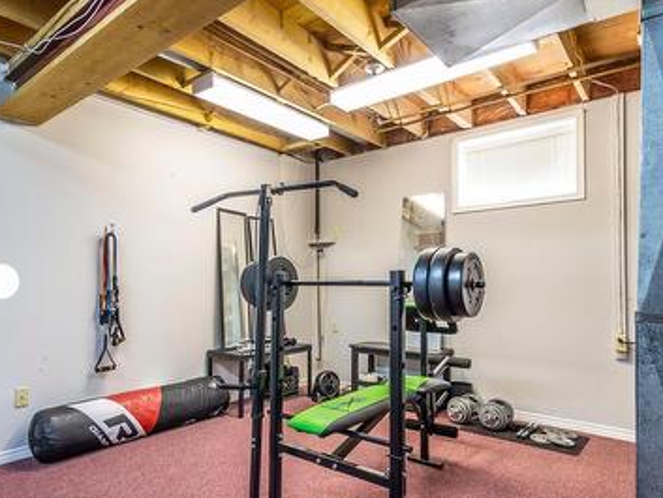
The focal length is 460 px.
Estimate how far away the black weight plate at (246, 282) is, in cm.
285.2
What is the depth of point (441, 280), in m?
2.37
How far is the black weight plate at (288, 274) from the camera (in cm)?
270.9
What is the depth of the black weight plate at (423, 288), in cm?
241.6
